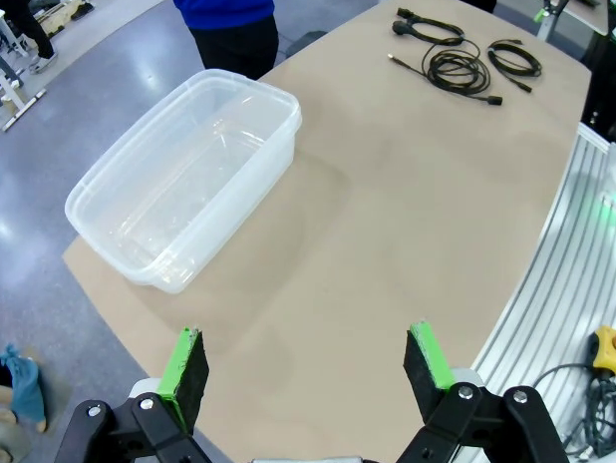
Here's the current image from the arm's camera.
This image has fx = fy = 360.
(1) which one is more distant the spot at column 3, row 145 or the spot at column 468, row 122
Reply in plain English.
Solution: Between the spot at column 3, row 145 and the spot at column 468, row 122, the object deeper in the scene is the spot at column 3, row 145.
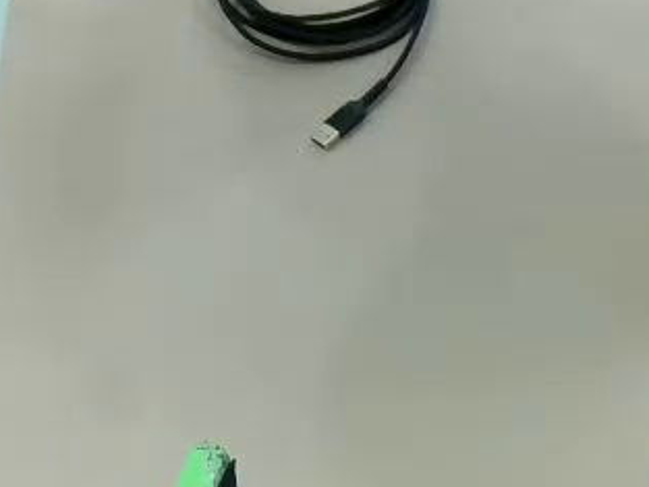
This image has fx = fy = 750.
(2) which one is more distant the spot at column 328, row 260 or the spot at column 334, row 485
Reply in plain English.
Solution: Between the spot at column 328, row 260 and the spot at column 334, row 485, the object deeper in the scene is the spot at column 328, row 260.
